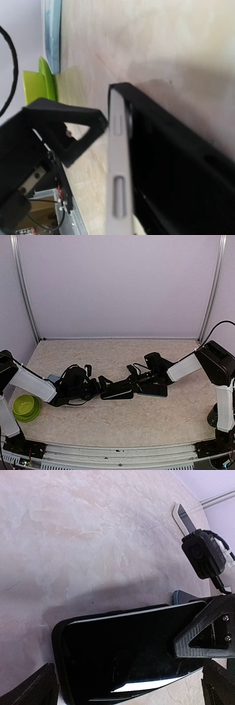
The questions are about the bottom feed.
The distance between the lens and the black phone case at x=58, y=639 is 4.3 in.
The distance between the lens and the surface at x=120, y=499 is 8.4 in.
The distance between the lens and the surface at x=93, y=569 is 6.2 in.
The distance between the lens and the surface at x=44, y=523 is 5.2 in.
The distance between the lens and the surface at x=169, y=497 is 13.8 in.
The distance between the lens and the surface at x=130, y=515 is 8.6 in.
